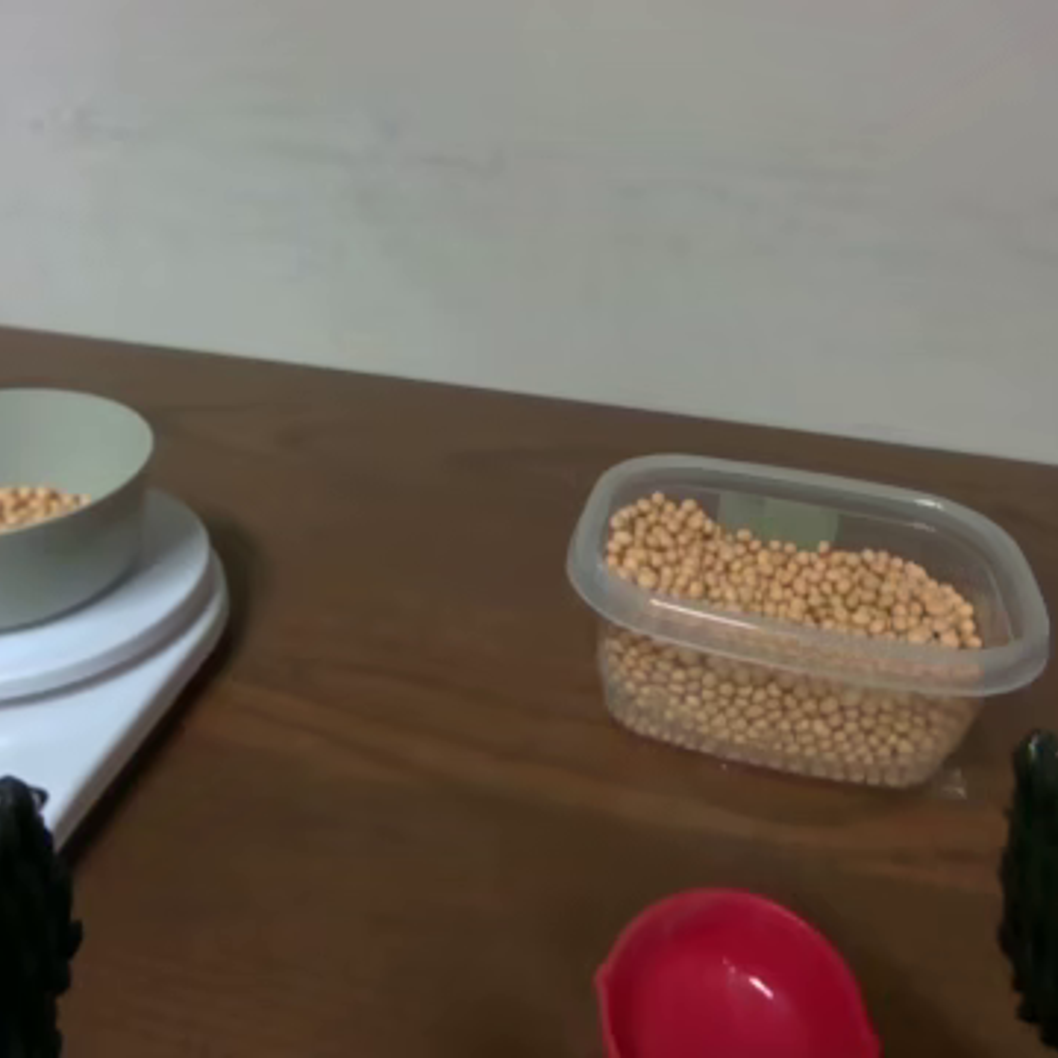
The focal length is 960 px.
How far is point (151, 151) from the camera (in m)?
0.604
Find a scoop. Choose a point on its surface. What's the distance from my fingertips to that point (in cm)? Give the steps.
Where the fingertips would meet: at (503, 875), depth ~ 9.5 cm
Scoop: at (727, 983), depth ~ 25.4 cm
Forward = object depth - fingertip depth = 25.4 - 9.5 = 15.9 cm
Right of the fingertips ~ 6.0 cm
Down from the fingertips ~ 8.8 cm
Distance = sqrt(forward**2 + right**2 + down**2) = sqrt(15.9**2 + 6.0**2 + 8.8**2) = 19.1 cm
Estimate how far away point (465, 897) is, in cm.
29.2
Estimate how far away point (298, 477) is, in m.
0.516
